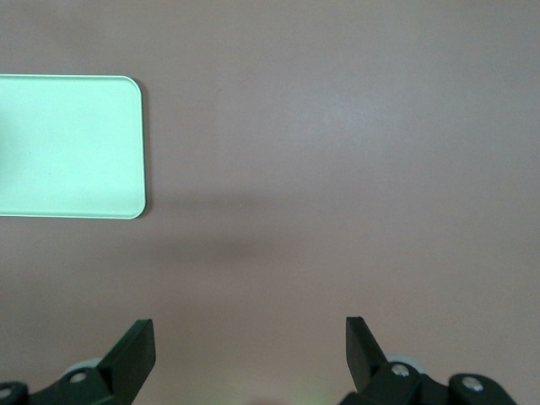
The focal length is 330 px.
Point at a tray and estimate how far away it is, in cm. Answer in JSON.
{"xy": [72, 151], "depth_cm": 62.0}
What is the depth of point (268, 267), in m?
0.646
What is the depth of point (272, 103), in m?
0.593
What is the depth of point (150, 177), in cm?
62.5
